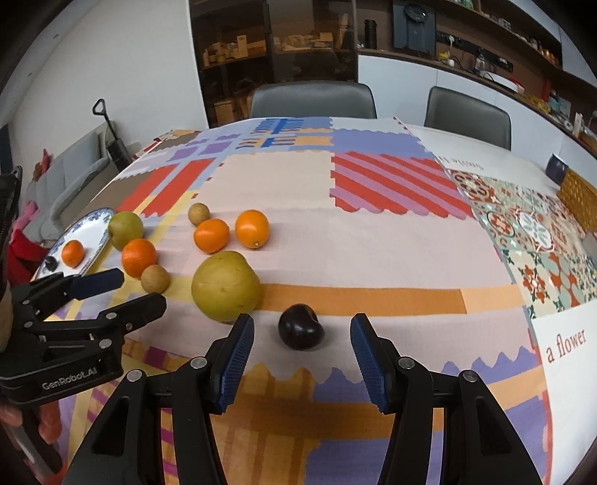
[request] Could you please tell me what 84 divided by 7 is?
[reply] 84 divided by 7 is 12.
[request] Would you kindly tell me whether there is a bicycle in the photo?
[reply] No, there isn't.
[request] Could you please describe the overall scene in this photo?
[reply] A long table with a colorful patterned covering holds an assortment of round, fruit-like items, with black gripper parts in the foreground. Dark chairs stand at the far side of the table. Behind them are a counter, shelves and a grey sofa.
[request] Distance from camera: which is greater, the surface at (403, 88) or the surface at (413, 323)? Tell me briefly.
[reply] the surface at (403, 88)
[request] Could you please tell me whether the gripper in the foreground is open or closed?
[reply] The gripper is open.
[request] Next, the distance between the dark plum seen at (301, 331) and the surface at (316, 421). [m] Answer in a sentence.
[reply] I get 0.06 metres.
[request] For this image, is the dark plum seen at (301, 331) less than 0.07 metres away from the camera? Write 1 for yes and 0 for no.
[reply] 0
